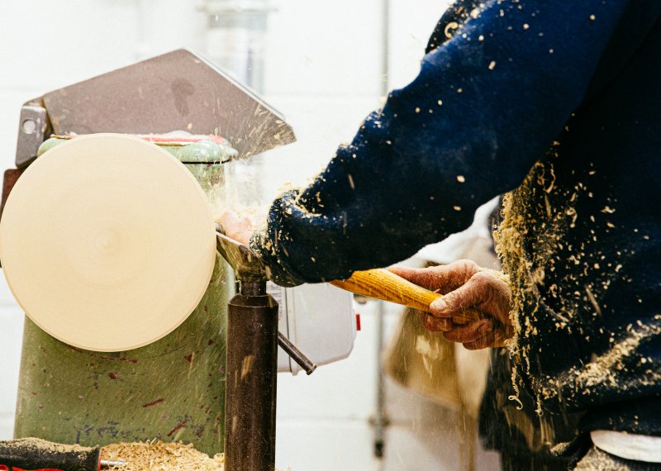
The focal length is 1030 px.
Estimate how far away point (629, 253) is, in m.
0.932
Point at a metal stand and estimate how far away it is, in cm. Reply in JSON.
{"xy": [251, 380], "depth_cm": 105.8}
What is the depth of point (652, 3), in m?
0.890
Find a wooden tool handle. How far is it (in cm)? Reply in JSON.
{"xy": [397, 292], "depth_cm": 113.1}
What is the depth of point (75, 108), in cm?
130.3
